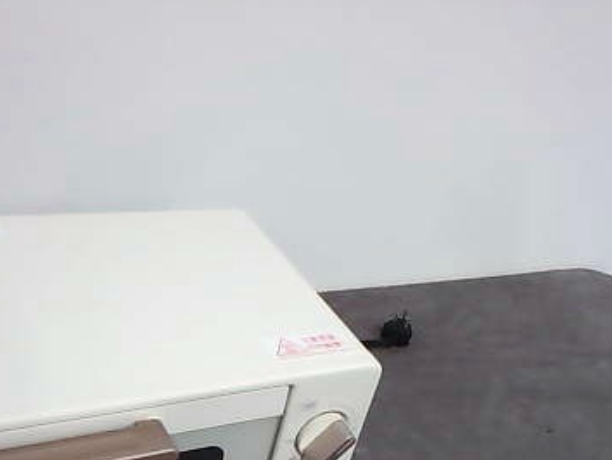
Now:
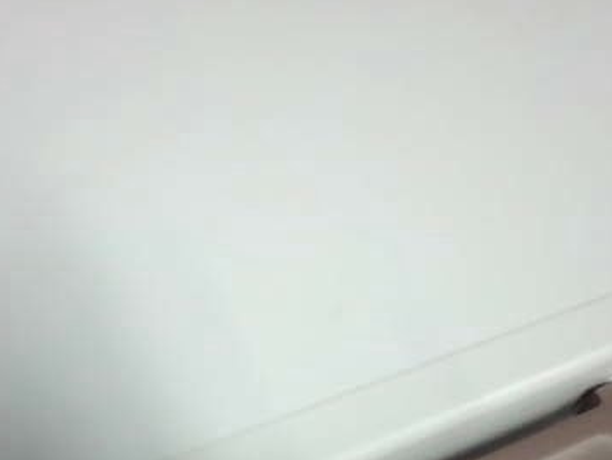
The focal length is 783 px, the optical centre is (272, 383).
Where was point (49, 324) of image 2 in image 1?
out of view
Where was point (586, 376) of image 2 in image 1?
[124, 410]
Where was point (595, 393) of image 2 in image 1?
[137, 423]
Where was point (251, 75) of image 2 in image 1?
[27, 298]
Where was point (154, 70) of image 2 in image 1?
out of view
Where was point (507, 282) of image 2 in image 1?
[101, 376]
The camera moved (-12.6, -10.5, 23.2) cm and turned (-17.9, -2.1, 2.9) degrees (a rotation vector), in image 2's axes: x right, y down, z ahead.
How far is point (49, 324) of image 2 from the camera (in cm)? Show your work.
Match in image 1: out of view, so can't triangulate
Estimated depth ≈ 14.1 cm
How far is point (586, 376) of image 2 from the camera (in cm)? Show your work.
Match in image 1: (124, 410)
Lens distortion: small
Corrected for the turn = (124, 410) rotated by (17.9, 2.1, -2.9) degrees = (144, 167)
Shift in x = 144 − 586 = -442 px
Pixels from centre = 144 − 272 = -128 px
Depth = (focal length × move right − pixels from centre × move ahead) / shift = (783 × (-12.6) − (-128) × 23.2) / (-442) = (-9865.8 − (-2969.6)) / (-442) = -6896.2 / (-442) = 15.6 cm
